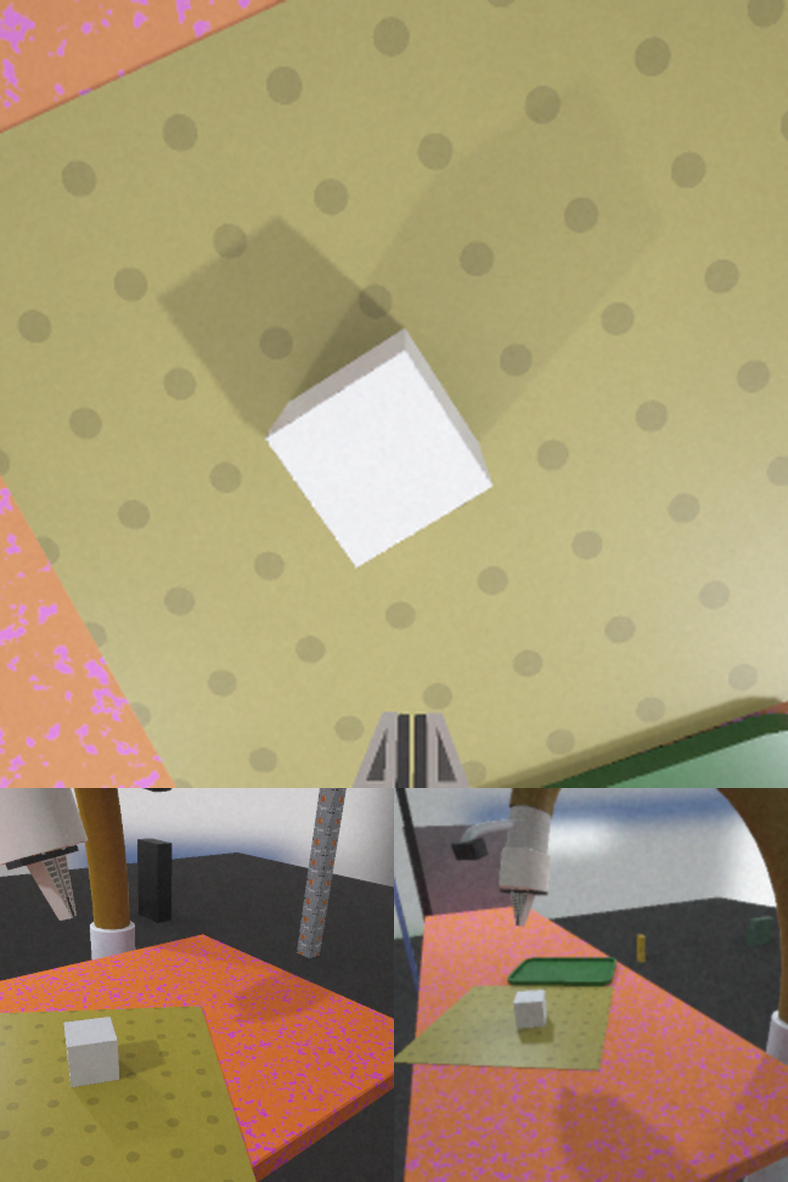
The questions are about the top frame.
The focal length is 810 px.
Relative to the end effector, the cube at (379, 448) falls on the left.
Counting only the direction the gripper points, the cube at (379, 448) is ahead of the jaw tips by 4.9 in.
